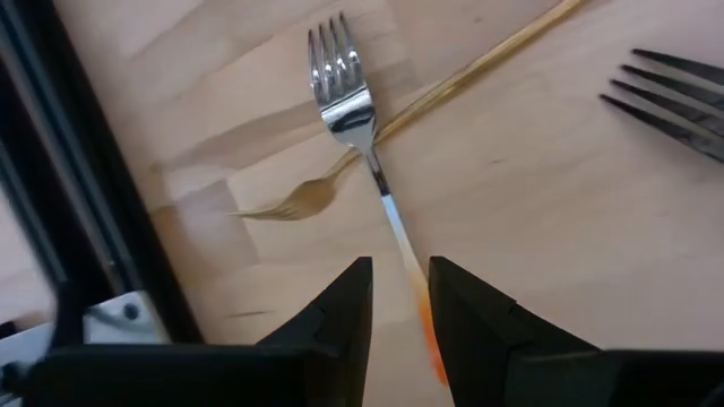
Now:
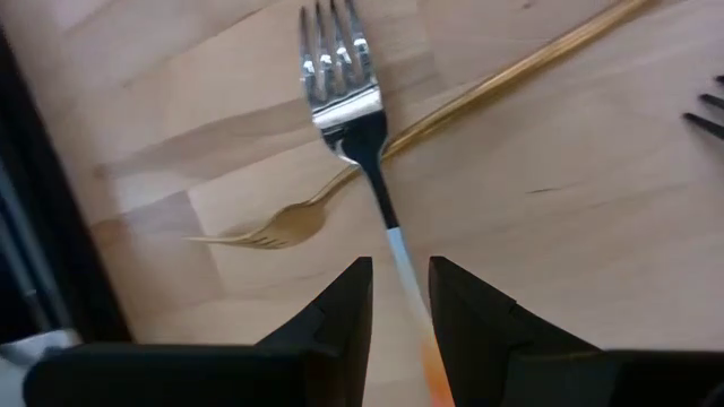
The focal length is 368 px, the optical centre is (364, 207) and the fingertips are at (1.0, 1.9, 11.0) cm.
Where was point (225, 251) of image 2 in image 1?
[257, 224]
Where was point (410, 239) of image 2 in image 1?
[400, 203]
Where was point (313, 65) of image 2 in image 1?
[319, 73]
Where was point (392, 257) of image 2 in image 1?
[387, 219]
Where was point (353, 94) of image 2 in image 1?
[349, 95]
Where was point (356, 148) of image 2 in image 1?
[355, 136]
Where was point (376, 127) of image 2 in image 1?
[368, 119]
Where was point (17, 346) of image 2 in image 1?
[101, 307]
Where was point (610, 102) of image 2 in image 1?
[544, 89]
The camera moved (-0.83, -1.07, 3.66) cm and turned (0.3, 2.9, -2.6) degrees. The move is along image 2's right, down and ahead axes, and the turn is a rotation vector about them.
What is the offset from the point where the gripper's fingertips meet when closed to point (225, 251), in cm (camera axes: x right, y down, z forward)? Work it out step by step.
In image 1: (257, 224)
Lens distortion: small
Without the rotation = (257, 224) rotated by (-0.3, -2.9, 2.6) degrees = (236, 221)
Shift in y = 221 − 251 = -30 px
Pixels from centre = 221 − 207 = 14 px
Depth = (focal length × move down − pixels from centre × move ahead) ÷ shift = (368 × (-1.07) − 14 × 3.66) ÷ (-30) = (-393.76 − 51.24) ÷ (-30) = -445 ÷ (-30) = 14.8 cm
Right of the camera = (x − centre x) × depth ÷ focal length = (225 − 364) × 14.8 ÷ 368 = -5.6 cm
Down from the camera = (y − centre y) × depth ÷ focal length = (251 − 207) × 14.8 ÷ 368 = 1.8 cm
Offset = (right, down, depth) − fingertips = (-5.6, 1.8, 14.8) − (1.0, 1.9, 11.0) = (-6.6, -0.1, 3.8) cm
Is that point where the fingertips would close? no
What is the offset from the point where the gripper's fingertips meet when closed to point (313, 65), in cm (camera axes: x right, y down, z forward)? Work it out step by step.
In image 1: (319, 73)
Lens distortion: small
Without the rotation = (319, 73) rotated by (-0.3, -2.9, 2.6) degrees = (306, 72)
Shift in x = 306 − 313 = -7 px, too small to triangulate
Depth by eye ≈ 12.0 cm
Right of the camera = (x − centre x) × depth ÷ focal length = (313 − 364) × 12.0 ÷ 368 = -1.7 cm
Down from the camera = (y − centre y) × depth ÷ focal length = (65 − 207) × 12.0 ÷ 368 = -4.6 cm
Offset = (right, down, depth) − fingertips = (-1.7, -4.6, 12.0) − (1.0, 1.9, 11.0) = (-2.7, -6.5, 1.0) cm
Is that point where the fingertips would close? no
